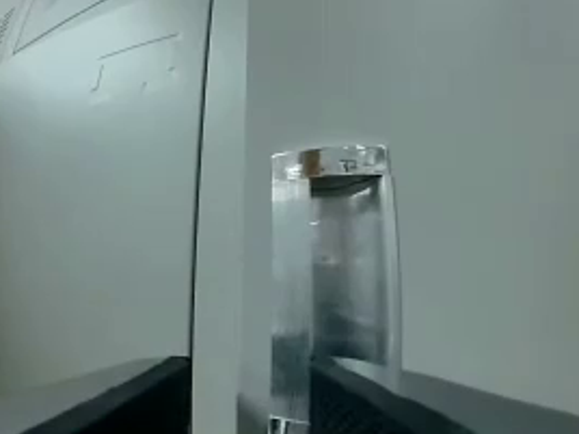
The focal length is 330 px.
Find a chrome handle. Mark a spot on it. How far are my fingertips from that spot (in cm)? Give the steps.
Where the fingertips would meet: at (226, 352), depth ≈ 10.7 cm
Chrome handle: at (335, 301), depth ≈ 10.7 cm
Ahead = object depth - fingertip depth = 10.7 - 10.7 = 0.0 cm
Right of the fingertips ≈ 3.8 cm
Down from the fingertips ≈ -1.8 cm
Total distance = √(ahead² + right² + down²) = √(0.0² + 3.8² + (-1.8)²) = 4.2 cm
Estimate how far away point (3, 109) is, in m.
0.26
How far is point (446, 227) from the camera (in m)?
0.10
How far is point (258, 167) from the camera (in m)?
0.14
